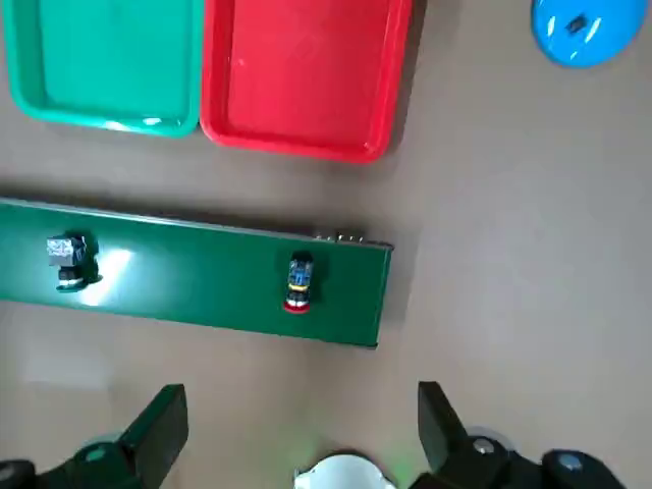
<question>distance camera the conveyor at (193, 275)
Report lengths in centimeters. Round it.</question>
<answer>56</answer>
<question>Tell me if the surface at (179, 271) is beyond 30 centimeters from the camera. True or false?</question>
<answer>true</answer>
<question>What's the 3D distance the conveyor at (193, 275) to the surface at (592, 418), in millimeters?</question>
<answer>718</answer>
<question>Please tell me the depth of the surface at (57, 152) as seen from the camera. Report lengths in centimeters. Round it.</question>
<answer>59</answer>
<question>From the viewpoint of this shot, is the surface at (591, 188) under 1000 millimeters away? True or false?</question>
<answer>true</answer>
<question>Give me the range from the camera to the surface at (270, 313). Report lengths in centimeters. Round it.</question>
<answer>58</answer>
